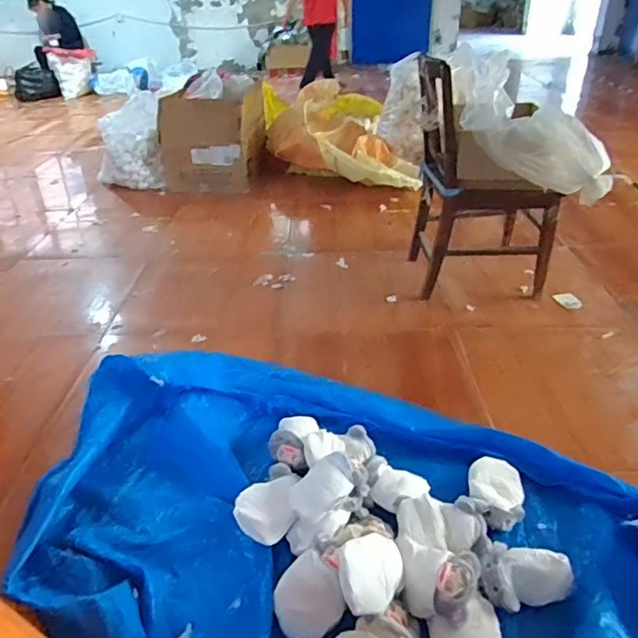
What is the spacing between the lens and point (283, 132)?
2775 millimetres

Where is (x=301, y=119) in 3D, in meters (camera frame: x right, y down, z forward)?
(-0.088, -1.007, 2.626)

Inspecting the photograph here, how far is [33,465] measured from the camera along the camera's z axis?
1286 millimetres

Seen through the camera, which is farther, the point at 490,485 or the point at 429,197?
the point at 429,197

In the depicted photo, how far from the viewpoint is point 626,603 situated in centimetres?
96.5

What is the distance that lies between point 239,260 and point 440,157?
2.671ft

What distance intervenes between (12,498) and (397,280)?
142.7cm

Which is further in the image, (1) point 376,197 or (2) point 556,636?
(1) point 376,197

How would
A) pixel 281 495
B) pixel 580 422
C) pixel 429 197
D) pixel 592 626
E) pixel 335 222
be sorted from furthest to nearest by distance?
pixel 335 222 → pixel 429 197 → pixel 580 422 → pixel 281 495 → pixel 592 626

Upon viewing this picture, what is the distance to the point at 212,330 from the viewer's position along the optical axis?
174.1cm

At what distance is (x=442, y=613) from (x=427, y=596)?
4.1 centimetres

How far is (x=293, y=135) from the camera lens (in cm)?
270.9

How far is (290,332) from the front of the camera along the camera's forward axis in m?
1.674

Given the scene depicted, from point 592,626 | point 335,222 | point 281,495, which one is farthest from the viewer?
point 335,222

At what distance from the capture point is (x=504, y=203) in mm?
1771

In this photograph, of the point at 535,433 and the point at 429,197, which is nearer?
the point at 535,433

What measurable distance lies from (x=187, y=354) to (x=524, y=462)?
89.9 centimetres

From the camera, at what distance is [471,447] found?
1.274 metres

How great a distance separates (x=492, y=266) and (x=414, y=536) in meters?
1.299

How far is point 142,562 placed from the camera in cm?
106.0

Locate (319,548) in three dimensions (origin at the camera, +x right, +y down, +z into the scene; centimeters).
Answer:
(0.1, 43.3, 102.3)

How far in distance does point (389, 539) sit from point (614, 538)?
1.488 ft

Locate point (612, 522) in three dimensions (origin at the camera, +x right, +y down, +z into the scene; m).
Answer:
(0.584, 0.404, 1.090)
